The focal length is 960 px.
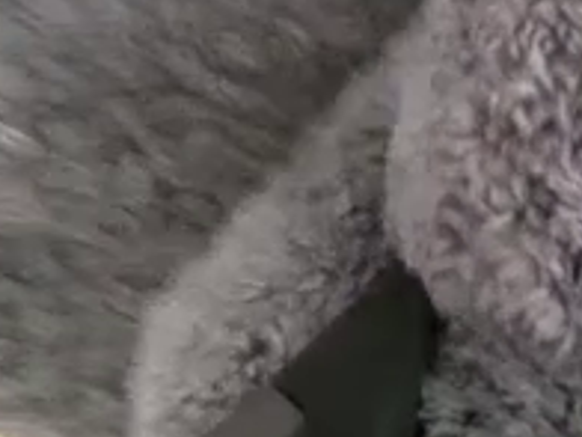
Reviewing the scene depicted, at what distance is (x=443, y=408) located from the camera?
88 millimetres

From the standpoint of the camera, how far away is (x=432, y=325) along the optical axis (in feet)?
0.296

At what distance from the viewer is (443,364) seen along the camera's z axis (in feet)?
0.294

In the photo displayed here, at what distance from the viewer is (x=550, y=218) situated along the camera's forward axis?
0.305 ft

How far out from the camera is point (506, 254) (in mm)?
92

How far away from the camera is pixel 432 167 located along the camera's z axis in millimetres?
97

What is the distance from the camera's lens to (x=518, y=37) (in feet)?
0.317
